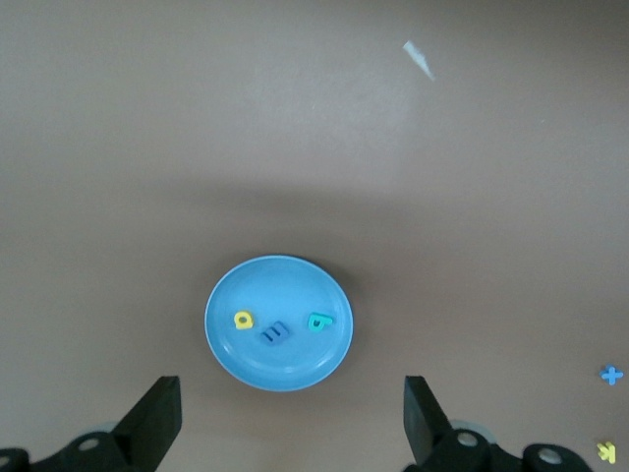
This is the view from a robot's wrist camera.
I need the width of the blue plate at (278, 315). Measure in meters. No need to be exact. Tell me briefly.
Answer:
From the image, the width of the blue plate at (278, 315) is estimated at 0.20 m.
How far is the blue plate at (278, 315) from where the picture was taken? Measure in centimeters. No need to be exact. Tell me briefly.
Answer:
Measured from the camera, the blue plate at (278, 315) is 53 cm away.
